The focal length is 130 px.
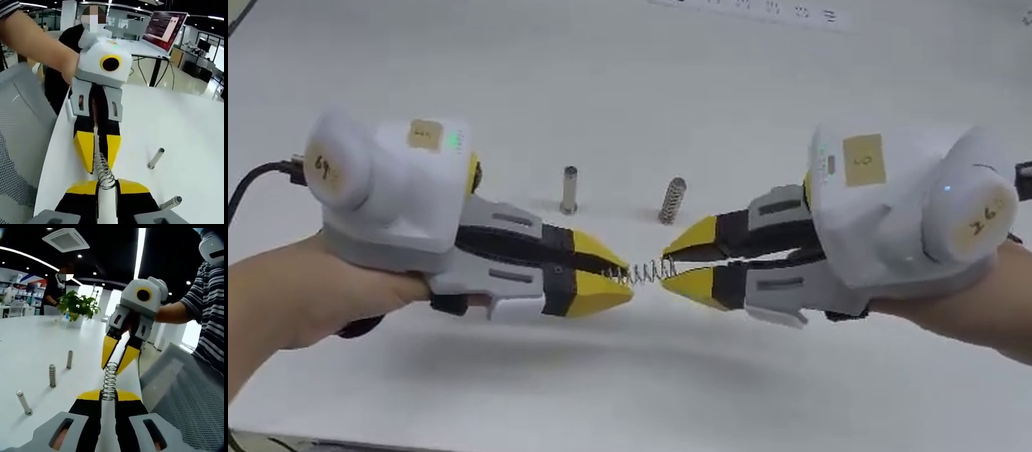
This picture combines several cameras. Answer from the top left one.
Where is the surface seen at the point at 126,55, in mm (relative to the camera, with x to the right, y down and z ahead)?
(21, -77, 166)

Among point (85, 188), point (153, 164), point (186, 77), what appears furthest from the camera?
point (186, 77)

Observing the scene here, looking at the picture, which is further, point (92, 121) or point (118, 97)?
point (118, 97)

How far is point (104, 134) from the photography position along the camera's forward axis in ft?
0.56

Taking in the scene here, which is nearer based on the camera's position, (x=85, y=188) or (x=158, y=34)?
(x=85, y=188)

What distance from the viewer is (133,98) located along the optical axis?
0.48 metres

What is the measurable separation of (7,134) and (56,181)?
0.13 meters

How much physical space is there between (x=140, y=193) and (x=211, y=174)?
0.32 meters

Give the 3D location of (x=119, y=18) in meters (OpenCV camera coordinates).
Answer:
(0.380, -3.698, 4.253)

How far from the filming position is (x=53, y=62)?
0.806 ft

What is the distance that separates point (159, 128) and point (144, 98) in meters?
0.17

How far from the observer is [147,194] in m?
0.07

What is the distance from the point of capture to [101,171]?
12.9 centimetres

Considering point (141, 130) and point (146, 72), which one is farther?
point (146, 72)

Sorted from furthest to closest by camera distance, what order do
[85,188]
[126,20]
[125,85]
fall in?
[126,20], [125,85], [85,188]

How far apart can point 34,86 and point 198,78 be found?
5.31 meters

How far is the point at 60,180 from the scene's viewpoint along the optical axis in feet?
0.67

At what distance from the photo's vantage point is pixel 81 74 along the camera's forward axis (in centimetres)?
17.8

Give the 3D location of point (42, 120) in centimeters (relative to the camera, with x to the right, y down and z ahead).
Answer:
(-16.9, 1.9, 29.1)

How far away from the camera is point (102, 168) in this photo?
131mm

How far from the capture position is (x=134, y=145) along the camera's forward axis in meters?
0.30

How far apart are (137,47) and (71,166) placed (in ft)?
2.01

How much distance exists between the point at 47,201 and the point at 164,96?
559 millimetres
